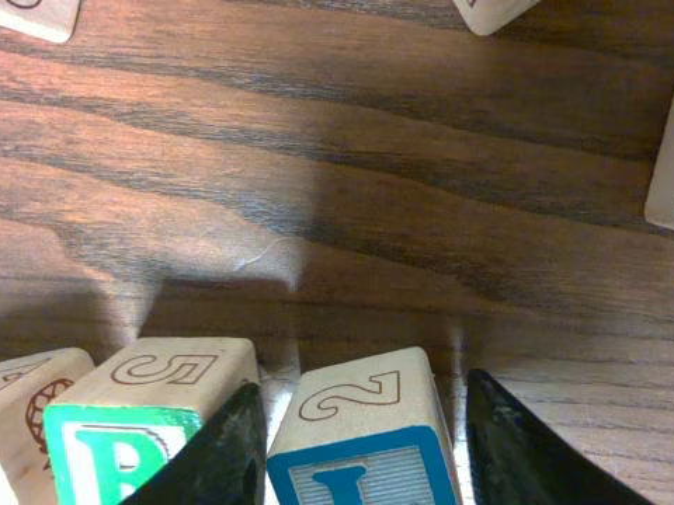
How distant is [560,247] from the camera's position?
0.093m

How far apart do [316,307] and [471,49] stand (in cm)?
6.2

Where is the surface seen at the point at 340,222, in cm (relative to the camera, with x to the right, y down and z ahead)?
(0.1, -0.6, 9.8)

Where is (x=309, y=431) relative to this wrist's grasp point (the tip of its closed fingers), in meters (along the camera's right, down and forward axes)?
(-0.008, -0.003, -0.015)

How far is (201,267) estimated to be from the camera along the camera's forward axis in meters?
0.104

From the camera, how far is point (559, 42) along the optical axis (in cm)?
8.5

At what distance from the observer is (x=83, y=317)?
11.1 centimetres

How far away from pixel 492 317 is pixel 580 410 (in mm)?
30

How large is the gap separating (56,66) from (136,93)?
0.019 meters

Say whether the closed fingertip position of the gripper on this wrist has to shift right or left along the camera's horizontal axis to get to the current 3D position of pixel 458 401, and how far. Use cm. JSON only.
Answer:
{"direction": "right", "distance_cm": 2.5}

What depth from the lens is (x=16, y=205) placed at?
10.7cm

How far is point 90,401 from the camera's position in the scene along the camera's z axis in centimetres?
8.0

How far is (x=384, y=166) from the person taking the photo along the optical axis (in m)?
0.094

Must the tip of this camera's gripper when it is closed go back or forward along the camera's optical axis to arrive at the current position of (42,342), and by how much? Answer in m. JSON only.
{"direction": "forward", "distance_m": 0.019}

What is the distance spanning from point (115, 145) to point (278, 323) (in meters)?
0.053

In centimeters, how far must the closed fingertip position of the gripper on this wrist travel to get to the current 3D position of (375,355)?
1.5

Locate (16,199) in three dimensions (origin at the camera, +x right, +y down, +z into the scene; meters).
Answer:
(-0.074, -0.012, 0.106)

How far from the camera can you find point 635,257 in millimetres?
91

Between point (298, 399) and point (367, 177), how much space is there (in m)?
0.047

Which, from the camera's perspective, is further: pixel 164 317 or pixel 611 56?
pixel 164 317

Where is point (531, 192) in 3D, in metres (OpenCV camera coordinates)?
(0.040, -0.012, 0.091)

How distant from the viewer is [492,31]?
85 millimetres

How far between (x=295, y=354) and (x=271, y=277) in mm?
19
